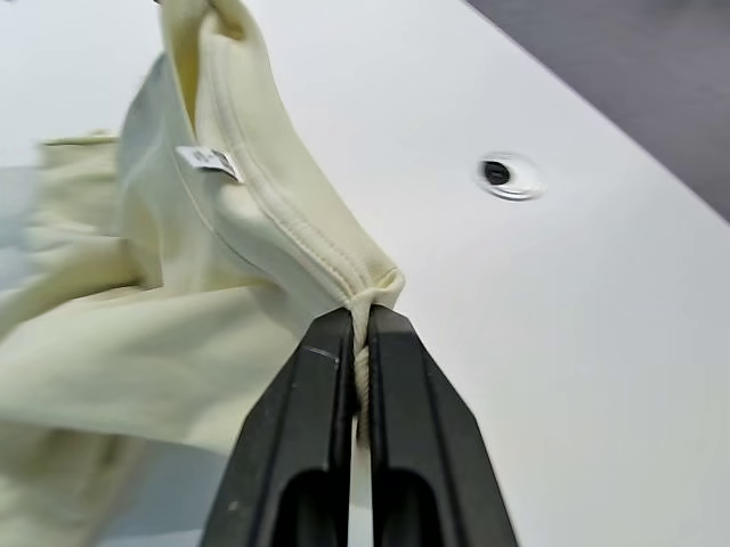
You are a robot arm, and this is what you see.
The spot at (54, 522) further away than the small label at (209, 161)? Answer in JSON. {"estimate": true}
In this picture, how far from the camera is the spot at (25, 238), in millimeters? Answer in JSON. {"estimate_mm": 216}
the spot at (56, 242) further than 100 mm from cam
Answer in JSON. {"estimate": true}
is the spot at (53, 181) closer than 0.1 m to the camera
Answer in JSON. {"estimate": false}
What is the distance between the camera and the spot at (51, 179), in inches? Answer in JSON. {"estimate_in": 9.3}
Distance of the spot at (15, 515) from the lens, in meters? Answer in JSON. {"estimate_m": 0.149}
